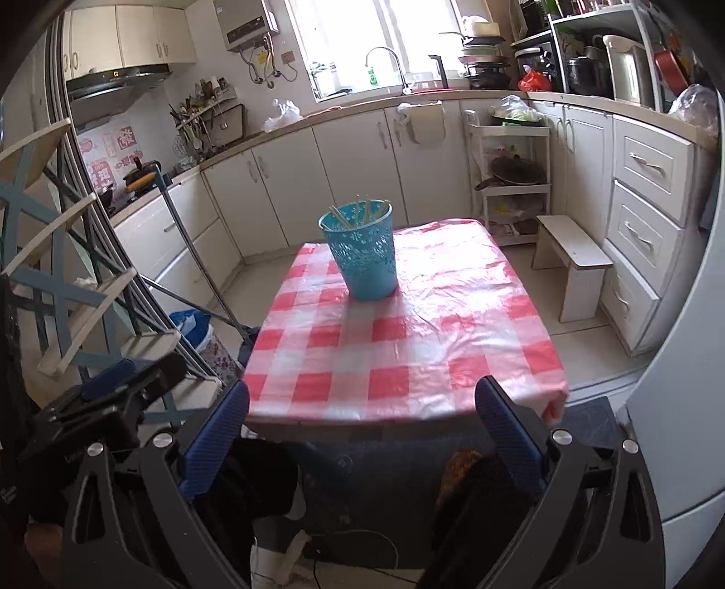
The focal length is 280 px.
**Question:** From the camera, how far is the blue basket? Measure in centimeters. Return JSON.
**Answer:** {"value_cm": 46}

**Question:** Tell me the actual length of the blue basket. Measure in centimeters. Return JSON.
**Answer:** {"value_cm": 20}

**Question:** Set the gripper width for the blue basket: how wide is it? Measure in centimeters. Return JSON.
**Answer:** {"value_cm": 11}

